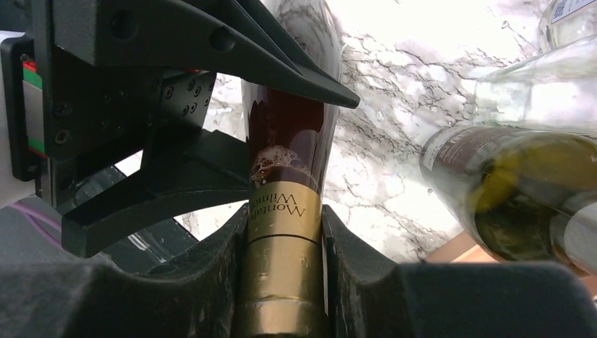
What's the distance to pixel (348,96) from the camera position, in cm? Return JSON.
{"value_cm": 14.8}
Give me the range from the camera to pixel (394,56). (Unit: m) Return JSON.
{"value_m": 0.324}
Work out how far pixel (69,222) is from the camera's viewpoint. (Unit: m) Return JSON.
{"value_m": 0.113}
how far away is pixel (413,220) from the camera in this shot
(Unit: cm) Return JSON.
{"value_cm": 34.8}
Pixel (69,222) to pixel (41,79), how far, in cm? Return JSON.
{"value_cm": 5.6}
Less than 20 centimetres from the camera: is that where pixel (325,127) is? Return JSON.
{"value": true}
